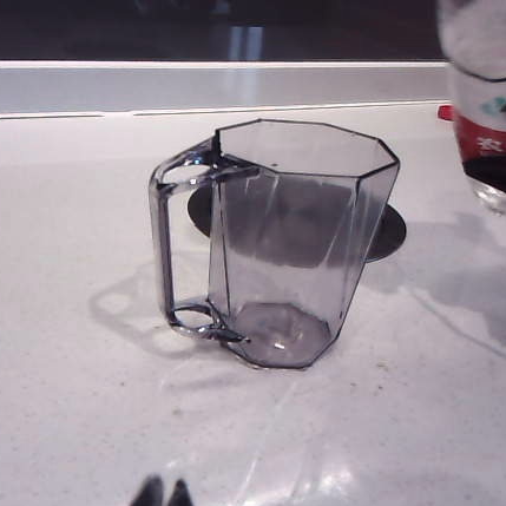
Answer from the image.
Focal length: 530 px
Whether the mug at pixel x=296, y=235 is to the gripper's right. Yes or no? Yes
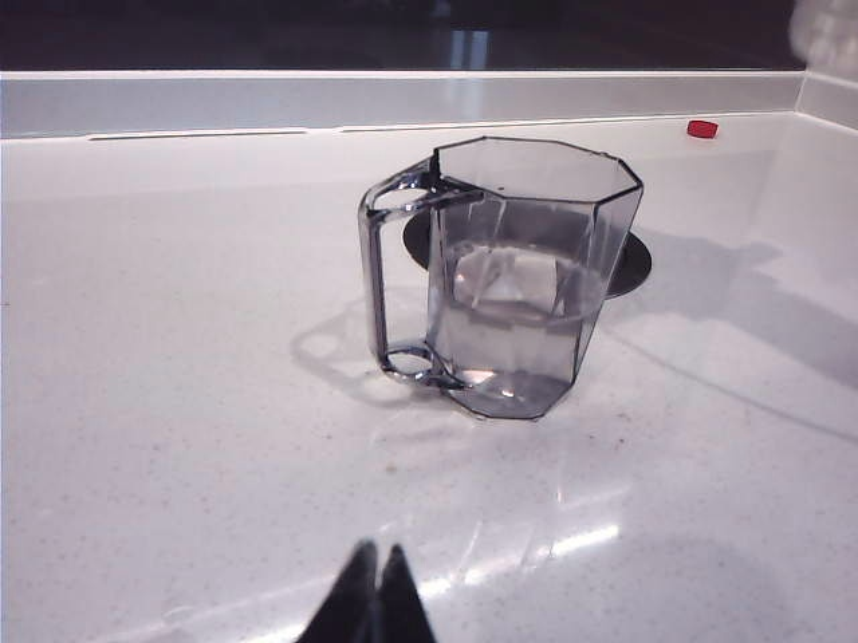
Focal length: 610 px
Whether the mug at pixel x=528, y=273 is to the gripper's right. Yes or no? Yes
